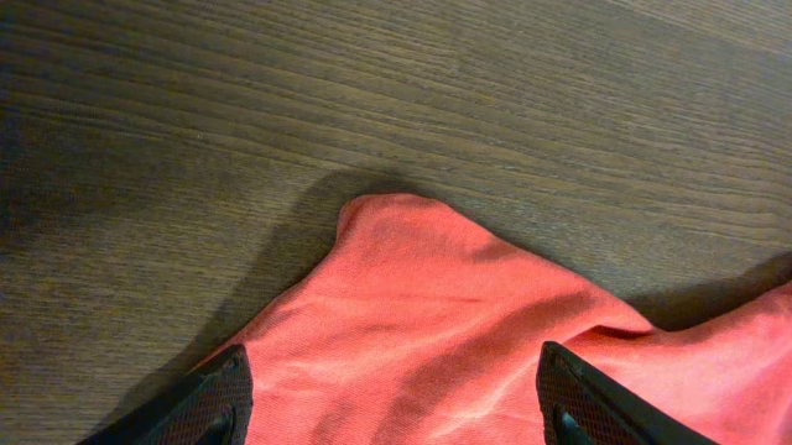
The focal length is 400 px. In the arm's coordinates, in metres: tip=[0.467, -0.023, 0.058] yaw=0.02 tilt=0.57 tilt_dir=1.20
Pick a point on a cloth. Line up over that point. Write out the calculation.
Cloth: pixel (394, 345)
Spot straight below the gripper: (354, 318)
Error right in the picture: about 0.017 m
Error up in the picture: about -0.011 m
Picture right, in the arm's axes = (cos(yaw), sin(yaw)) = (cos(0.02), sin(0.02)) = (1.000, 0.020)
Picture up, in the arm's axes = (-sin(yaw), cos(yaw)) = (-0.020, 1.000)
Move = error right * picture right + error up * picture up = 0.017 * (1.000, 0.020) + (-0.011) * (-0.020, 1.000) = (0.017, -0.011) m
Target = tip + move = (0.467, -0.023) + (0.017, -0.011) = (0.484, -0.034) m
Distance to move = sqrt(0.017^2 + (-0.011)^2) = 0.02025 m
Lined up before moving (within 0.02 m)? 0.02025 >= 0.02, so no
